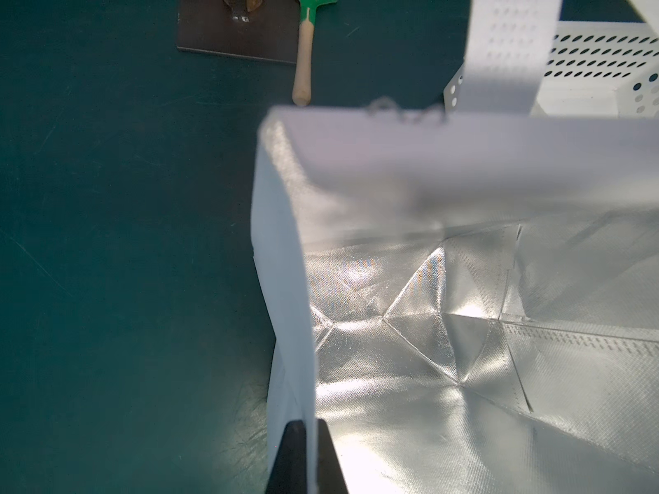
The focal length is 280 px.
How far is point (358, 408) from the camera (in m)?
0.29
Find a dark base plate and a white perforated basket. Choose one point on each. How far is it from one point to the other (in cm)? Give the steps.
Dark base plate: at (262, 38), depth ≈ 32.6 cm
White perforated basket: at (614, 74), depth ≈ 36.8 cm
Gap across the image ≈ 45.9 cm
Depth gap = 36.8 − 32.6 = 4.2 cm
Distance = √(gap across the image² + depth gap²) = √(45.9² + 4.2²) = 46.1 cm
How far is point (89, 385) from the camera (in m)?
0.28
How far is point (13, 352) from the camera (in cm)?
27.7
